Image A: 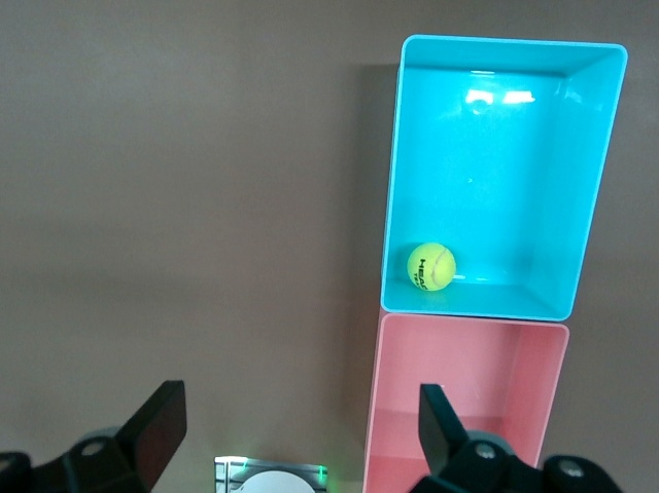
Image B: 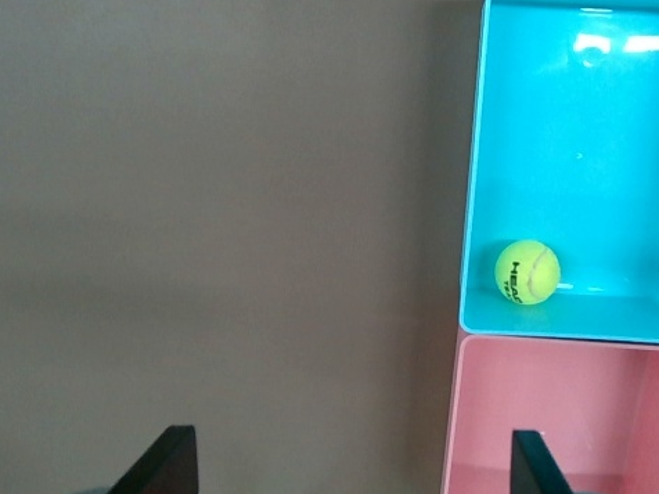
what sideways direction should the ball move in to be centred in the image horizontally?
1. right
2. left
2. left
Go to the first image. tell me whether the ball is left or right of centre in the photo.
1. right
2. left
1. right
